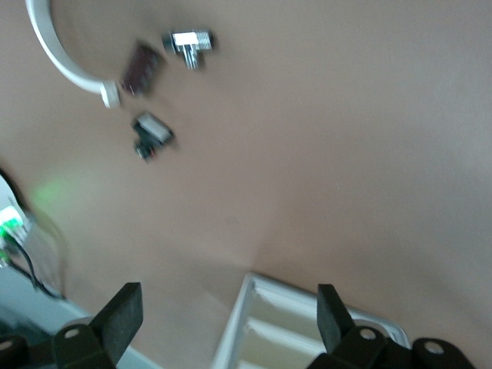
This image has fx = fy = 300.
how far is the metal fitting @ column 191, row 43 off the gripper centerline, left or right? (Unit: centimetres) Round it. left 6 cm
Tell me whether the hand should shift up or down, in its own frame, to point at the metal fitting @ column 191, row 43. up
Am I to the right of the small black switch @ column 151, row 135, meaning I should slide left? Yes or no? yes
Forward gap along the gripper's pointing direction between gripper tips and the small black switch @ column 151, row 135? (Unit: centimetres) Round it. 25 cm
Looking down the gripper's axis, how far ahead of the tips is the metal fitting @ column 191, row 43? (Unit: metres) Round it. 0.20 m
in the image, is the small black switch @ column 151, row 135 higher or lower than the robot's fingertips higher
